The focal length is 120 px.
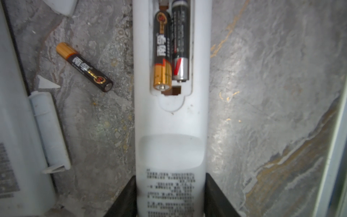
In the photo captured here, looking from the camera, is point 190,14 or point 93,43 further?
point 93,43

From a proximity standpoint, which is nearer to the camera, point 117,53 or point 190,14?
point 190,14

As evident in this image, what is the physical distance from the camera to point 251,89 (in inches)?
3.49

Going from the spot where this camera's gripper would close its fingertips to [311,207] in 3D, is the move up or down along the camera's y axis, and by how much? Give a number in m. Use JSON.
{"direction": "down", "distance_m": 0.018}

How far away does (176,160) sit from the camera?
0.076 meters

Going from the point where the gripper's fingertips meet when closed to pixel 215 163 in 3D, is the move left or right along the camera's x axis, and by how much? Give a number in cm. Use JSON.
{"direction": "right", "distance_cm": 3.6}

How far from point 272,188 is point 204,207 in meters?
0.057

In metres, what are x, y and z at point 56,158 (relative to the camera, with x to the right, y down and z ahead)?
(-0.092, 0.035, 0.098)

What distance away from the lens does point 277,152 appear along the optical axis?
0.092 meters

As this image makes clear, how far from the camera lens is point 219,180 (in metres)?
0.096

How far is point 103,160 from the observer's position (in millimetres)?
101

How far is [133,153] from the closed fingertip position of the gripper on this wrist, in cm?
3.5

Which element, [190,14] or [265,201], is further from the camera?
[265,201]

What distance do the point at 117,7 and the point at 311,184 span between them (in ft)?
0.631

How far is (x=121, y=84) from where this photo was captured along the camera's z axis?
9.4 centimetres

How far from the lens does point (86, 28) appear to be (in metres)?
0.092

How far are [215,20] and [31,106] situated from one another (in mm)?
150

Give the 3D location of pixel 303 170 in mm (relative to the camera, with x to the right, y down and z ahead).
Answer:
(102, 41, 92)

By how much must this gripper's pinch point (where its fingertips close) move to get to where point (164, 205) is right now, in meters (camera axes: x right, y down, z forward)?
(-0.003, 0.007, -0.014)

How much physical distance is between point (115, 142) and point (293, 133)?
137mm

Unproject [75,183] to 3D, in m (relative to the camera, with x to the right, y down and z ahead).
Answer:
(-0.081, 0.057, 0.104)

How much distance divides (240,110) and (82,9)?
0.137 meters

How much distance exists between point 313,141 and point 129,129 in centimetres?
13.8

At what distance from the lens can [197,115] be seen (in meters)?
0.074

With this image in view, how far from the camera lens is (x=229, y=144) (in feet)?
0.306
